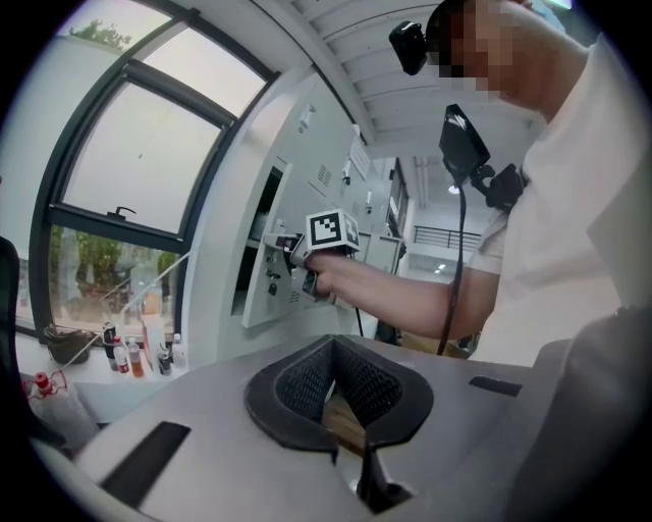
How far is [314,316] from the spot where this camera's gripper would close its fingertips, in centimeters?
58.9

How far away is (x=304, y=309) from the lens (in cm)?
59.3

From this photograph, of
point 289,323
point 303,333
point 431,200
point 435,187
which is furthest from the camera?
point 431,200

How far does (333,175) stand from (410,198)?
21.323 feet

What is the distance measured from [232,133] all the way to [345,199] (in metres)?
0.866

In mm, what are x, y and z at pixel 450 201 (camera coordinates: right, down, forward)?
(4935, -2404, 5133)

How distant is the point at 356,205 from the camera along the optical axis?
2.595 feet

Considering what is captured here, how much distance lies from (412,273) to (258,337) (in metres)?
6.625

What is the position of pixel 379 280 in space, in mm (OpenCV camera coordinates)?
(76, 32, 229)

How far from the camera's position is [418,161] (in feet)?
13.176

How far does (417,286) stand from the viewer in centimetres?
21.1

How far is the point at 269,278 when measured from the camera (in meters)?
0.364

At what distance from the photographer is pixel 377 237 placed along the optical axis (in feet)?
2.585

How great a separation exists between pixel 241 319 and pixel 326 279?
0.294 meters

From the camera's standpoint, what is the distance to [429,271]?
18.398 feet

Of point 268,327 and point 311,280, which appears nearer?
point 311,280

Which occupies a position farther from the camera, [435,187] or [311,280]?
[435,187]

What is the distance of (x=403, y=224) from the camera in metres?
5.720

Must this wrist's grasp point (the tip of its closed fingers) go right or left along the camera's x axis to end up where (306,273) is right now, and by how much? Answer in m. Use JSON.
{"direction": "left", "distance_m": 0.051}

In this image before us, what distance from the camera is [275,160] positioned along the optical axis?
1.227 ft

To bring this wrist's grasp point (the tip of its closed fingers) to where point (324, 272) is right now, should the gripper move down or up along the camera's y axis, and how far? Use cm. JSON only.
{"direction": "up", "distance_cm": 3.1}

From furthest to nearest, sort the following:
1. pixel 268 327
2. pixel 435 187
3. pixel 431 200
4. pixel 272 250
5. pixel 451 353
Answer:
pixel 431 200, pixel 435 187, pixel 451 353, pixel 268 327, pixel 272 250

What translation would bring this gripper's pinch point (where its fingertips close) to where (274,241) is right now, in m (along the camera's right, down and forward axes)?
(-0.121, -0.092, 0.195)

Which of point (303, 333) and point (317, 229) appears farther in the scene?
point (303, 333)

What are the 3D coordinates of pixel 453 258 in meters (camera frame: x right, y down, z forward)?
(4.888, -0.065, 5.135)

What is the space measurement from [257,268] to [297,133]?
0.438m

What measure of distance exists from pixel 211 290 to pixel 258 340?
210mm
